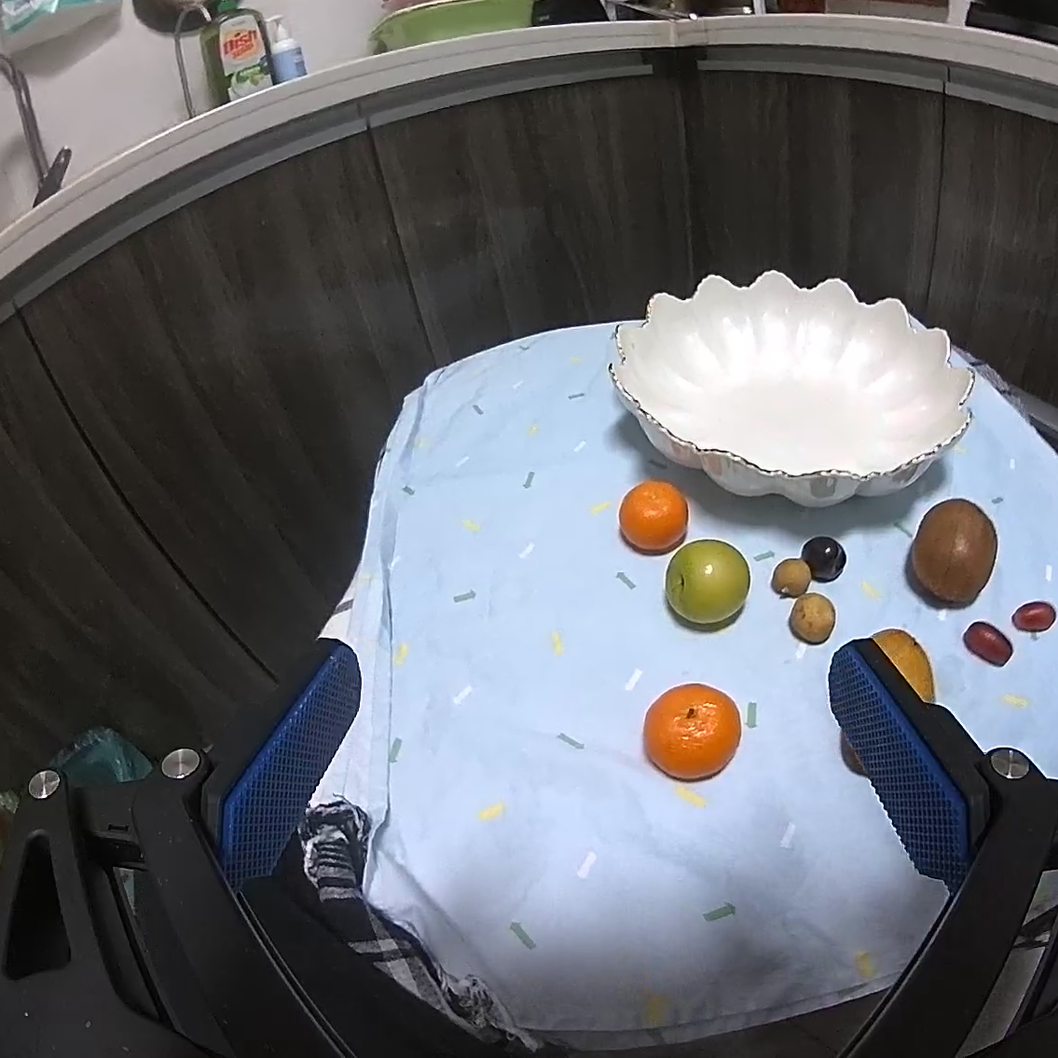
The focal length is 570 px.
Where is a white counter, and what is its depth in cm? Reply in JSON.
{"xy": [509, 48], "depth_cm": 48.0}
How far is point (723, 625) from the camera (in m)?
0.316
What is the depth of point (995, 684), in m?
0.249
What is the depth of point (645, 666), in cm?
30.3
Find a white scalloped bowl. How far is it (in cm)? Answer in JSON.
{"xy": [789, 397], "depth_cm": 46.5}
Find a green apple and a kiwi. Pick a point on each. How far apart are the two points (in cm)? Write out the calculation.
Green apple: at (707, 581), depth ~ 29.7 cm
Kiwi: at (954, 548), depth ~ 27.9 cm
Difference across the image ~ 14.6 cm
Depth difference = 29.7 - 27.9 = 1.8 cm
Straight-line distance = sqrt(difference across the image**2 + depth difference**2) = sqrt(14.6**2 + 1.8**2) = 14.7 cm
